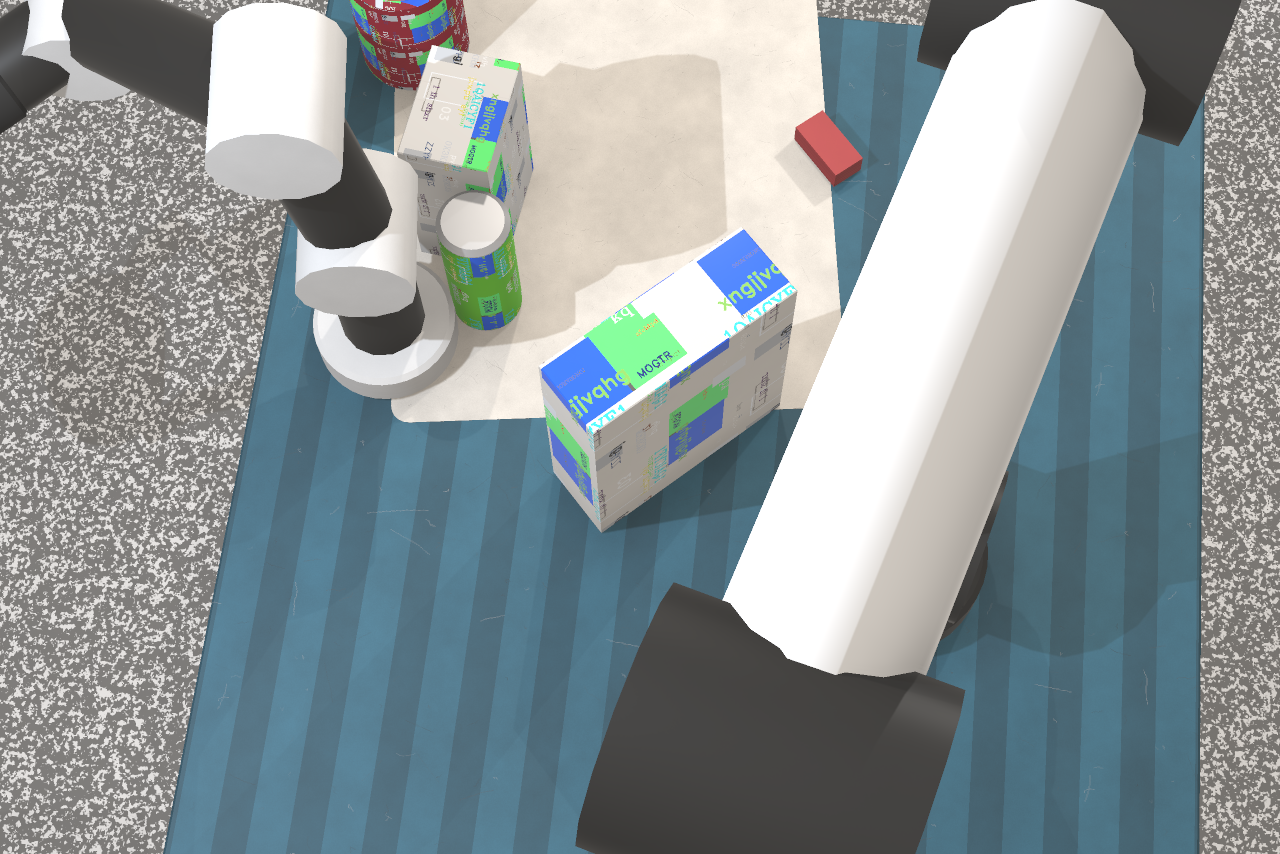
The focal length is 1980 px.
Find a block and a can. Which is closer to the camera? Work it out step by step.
Block: pixel (828, 148), depth ~ 153.4 cm
Can: pixel (479, 259), depth ~ 138.3 cm
Depths: 138.3 < 153.4
Closer to the camera: can
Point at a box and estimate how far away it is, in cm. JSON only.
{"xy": [668, 378], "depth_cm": 126.6}
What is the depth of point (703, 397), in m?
1.340
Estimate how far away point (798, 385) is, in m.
1.483
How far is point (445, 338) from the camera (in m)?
1.462
